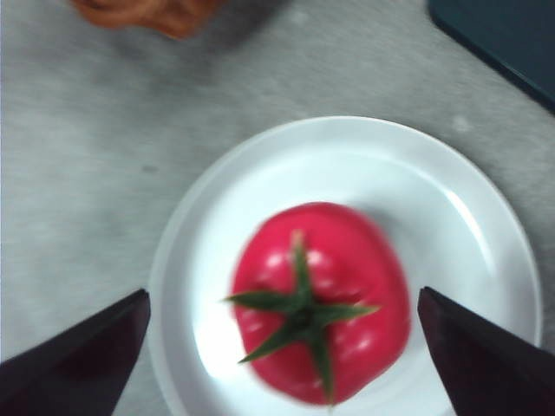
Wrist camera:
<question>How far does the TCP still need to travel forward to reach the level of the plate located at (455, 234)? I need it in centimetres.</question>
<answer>Along where the gripper points, the separation between its tips and the plate located at (455, 234) is 7.2 cm.</answer>
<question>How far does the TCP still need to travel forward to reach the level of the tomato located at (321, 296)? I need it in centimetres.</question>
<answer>Along where the gripper points, the separation between its tips and the tomato located at (321, 296) is 2.2 cm.</answer>
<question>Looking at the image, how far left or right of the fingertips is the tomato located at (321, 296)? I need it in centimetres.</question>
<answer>The off-center distance of the tomato located at (321, 296) from the gripper centerline is 1.3 cm right.</answer>
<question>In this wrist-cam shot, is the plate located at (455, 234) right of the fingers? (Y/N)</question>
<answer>Y</answer>
